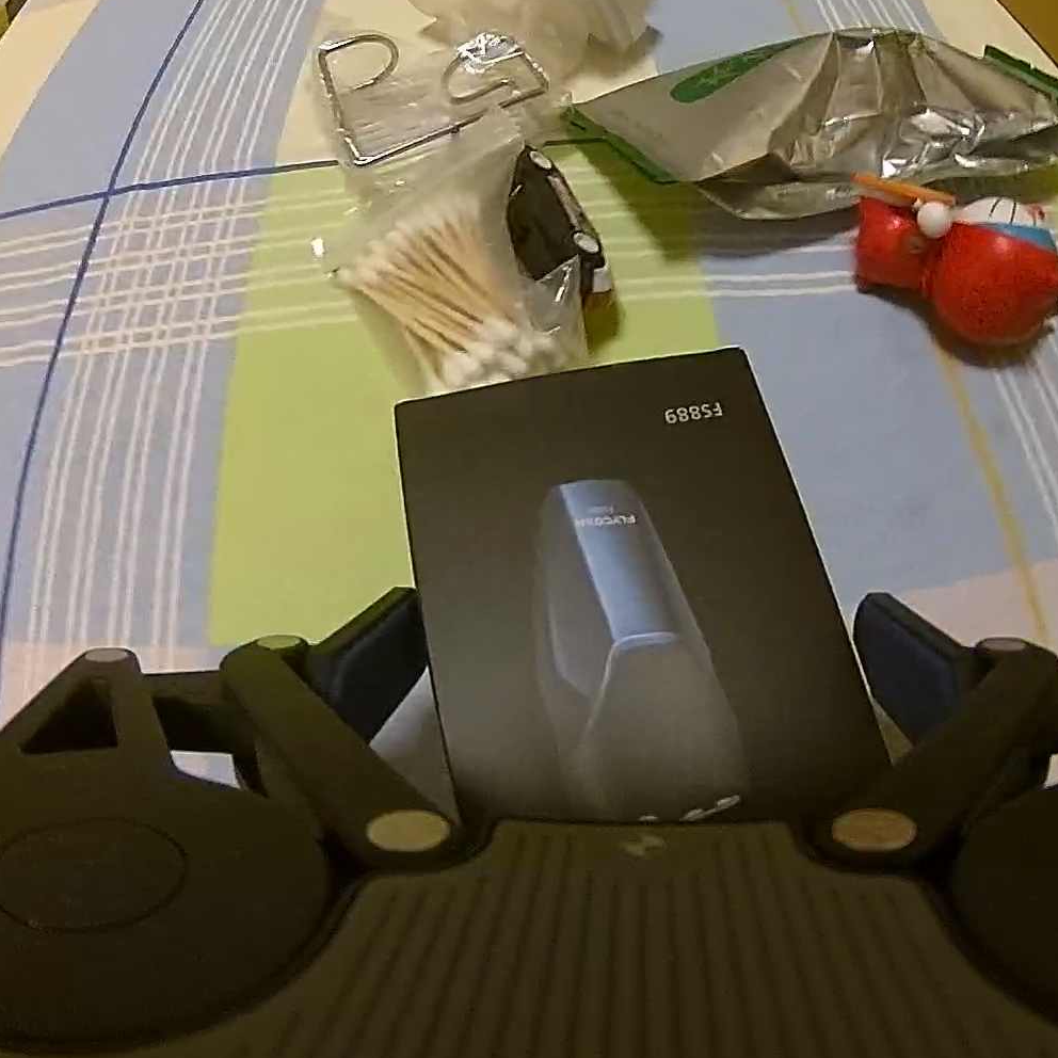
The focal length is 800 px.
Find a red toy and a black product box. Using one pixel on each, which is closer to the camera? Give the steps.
Red toy: at (991, 270), depth ≈ 21.0 cm
Black product box: at (636, 630), depth ≈ 12.8 cm
Compare the depths: 12.8 < 21.0
Closer: black product box
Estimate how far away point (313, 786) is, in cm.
6.5
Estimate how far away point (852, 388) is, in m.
0.23
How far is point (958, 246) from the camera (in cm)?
21.3
